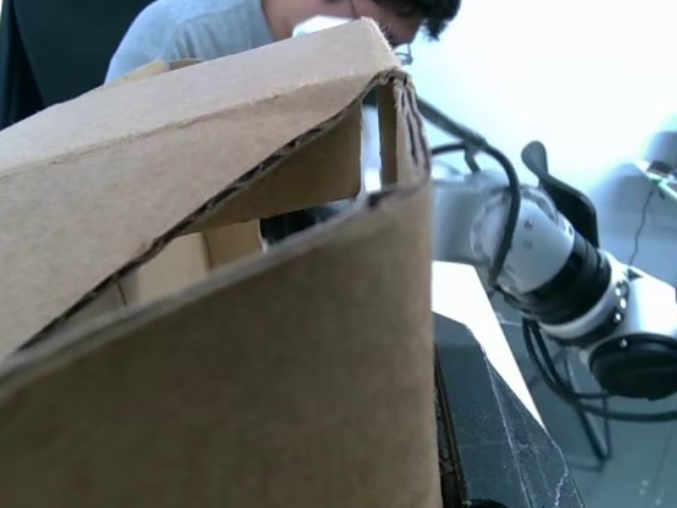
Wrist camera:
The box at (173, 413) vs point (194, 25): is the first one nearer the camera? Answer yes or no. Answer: Yes
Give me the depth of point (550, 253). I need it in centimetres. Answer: Roughly 34.1 centimetres
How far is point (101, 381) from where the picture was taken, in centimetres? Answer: Roughly 6.8 centimetres
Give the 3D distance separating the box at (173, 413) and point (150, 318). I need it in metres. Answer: Roughly 0.014 metres
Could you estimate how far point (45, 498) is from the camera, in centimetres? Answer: Roughly 6.8 centimetres
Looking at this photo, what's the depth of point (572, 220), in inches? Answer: Roughly 19.0 inches
